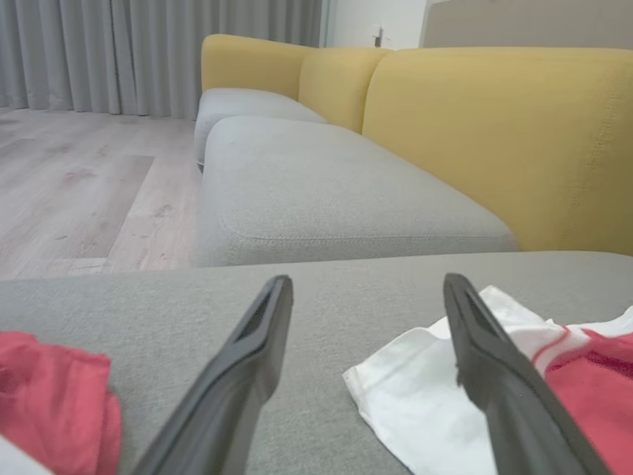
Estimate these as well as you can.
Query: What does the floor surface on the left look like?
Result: It has a pale wood-grain plank pattern.
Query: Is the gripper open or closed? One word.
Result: Open
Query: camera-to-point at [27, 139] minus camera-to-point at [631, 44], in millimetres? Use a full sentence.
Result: In this image, the point at [27, 139] is behind the point at [631, 44] by roughly 1457 mm.
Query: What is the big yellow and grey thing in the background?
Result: It's a sofa.
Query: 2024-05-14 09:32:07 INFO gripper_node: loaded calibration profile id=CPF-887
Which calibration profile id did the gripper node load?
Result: The gripper node loaded calibration profile CPF-887.
